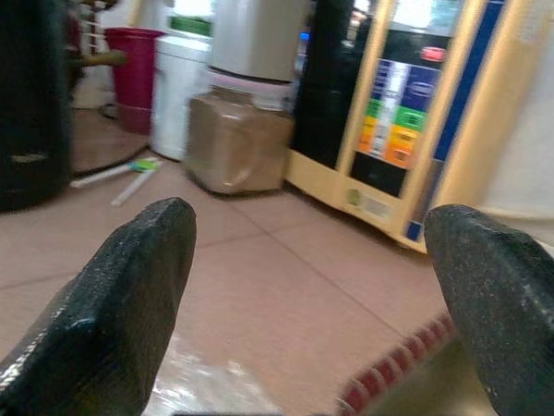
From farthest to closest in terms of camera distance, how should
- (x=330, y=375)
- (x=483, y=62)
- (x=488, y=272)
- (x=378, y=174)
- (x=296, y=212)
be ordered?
(x=296, y=212), (x=378, y=174), (x=483, y=62), (x=330, y=375), (x=488, y=272)

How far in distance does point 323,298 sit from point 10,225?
0.282 metres

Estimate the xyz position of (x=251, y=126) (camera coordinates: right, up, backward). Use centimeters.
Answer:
(-2.9, 9.3, -41.9)

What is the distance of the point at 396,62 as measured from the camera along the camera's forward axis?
358 mm

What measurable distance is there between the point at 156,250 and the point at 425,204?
1.095 feet

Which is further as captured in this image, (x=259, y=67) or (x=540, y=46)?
(x=259, y=67)

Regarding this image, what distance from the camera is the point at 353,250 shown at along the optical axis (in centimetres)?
39.9

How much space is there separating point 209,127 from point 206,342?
259 millimetres

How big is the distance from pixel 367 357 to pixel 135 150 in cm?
43.1

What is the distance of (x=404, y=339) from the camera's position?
29.1cm

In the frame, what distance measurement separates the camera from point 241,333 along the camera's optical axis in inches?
10.32

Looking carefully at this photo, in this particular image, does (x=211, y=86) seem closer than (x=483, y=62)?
No

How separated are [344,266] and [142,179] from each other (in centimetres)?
26.5

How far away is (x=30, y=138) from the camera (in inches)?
12.83

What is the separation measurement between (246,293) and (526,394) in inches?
9.86

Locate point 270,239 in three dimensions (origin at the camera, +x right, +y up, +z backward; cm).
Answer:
(-0.7, -3.3, -38.7)

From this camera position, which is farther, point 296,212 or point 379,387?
point 296,212

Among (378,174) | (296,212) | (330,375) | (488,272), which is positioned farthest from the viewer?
(296,212)

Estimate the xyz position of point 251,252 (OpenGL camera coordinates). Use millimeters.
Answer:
(-24, -43, -359)

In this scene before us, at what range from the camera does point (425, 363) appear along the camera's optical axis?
0.295 m

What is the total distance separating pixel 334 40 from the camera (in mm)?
409

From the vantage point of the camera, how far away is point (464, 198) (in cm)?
37.5

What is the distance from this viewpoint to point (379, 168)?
1.273 feet
